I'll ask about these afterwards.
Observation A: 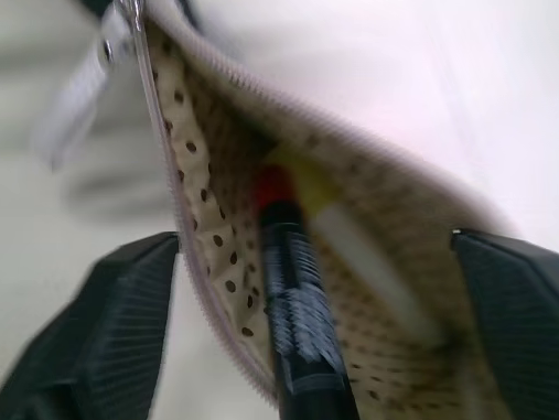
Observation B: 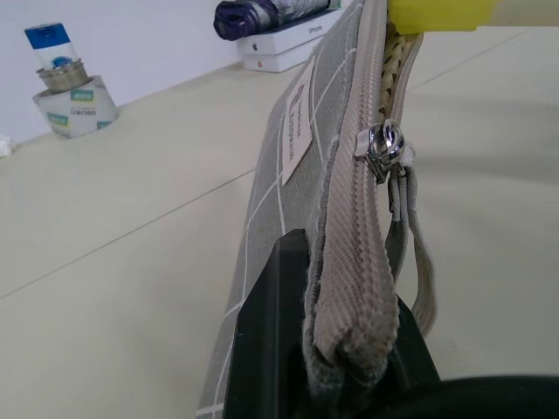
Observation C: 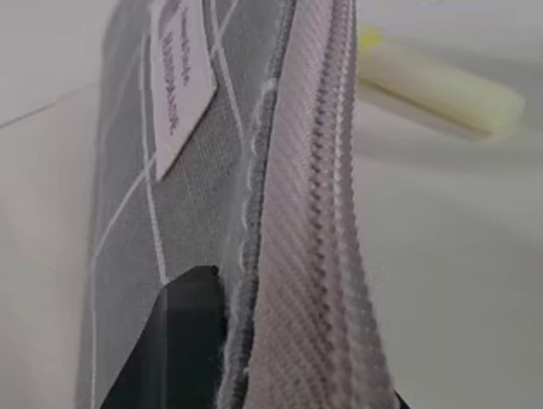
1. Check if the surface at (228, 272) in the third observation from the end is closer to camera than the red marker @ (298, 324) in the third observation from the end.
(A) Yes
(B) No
(B) No
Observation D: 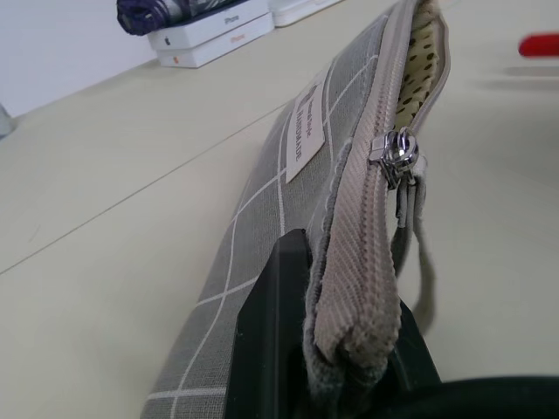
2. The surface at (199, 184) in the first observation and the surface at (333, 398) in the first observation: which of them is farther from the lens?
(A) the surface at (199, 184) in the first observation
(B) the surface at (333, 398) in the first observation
(A) the surface at (199, 184) in the first observation
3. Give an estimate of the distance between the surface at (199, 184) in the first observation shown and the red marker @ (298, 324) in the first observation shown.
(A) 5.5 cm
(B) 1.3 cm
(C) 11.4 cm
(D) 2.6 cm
(A) 5.5 cm
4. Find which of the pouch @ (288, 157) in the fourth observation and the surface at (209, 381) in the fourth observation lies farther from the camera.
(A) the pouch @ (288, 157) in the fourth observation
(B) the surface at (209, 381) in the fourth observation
(A) the pouch @ (288, 157) in the fourth observation
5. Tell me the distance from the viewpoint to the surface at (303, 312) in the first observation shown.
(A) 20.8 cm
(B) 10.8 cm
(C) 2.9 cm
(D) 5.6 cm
(B) 10.8 cm
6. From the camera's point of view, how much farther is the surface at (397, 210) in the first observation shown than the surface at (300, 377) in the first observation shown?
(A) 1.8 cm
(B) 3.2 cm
(B) 3.2 cm
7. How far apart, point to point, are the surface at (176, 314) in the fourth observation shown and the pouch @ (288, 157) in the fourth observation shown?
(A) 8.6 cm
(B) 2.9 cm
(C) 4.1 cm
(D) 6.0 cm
(A) 8.6 cm
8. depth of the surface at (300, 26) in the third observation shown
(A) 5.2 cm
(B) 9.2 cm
(B) 9.2 cm
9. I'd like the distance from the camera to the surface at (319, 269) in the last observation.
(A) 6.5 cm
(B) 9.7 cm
(A) 6.5 cm
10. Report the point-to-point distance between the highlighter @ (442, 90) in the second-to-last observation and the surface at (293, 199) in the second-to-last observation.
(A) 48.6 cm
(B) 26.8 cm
(B) 26.8 cm
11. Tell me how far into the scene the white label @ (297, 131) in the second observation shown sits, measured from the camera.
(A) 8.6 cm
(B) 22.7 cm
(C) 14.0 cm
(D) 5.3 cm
(C) 14.0 cm
